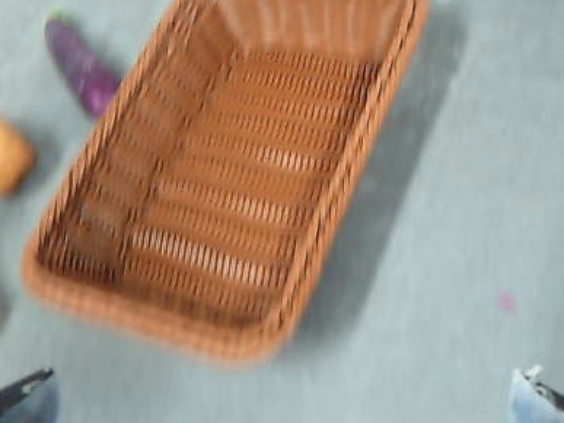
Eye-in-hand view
The horizontal direction the eggplant must move in the image to reach the reddish-brown woven wicker basket @ (187, 229) is right.
Vertical direction in the photo, the eggplant to the reddish-brown woven wicker basket @ (187, 229): down.
